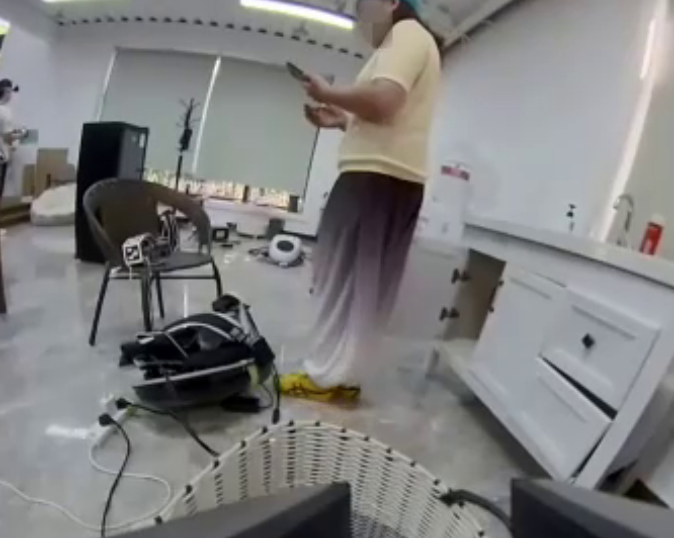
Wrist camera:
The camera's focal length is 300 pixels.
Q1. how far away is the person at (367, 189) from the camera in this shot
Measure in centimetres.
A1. 80.8 cm

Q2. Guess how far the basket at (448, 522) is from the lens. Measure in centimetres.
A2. 26.5 cm

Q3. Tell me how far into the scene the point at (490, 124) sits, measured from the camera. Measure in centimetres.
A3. 200.6 cm

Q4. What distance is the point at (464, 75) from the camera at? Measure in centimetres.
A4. 259.7 cm

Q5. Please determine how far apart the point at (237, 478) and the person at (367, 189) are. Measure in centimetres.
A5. 69.4 cm

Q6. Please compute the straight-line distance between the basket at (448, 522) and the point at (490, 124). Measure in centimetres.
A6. 243.0 cm

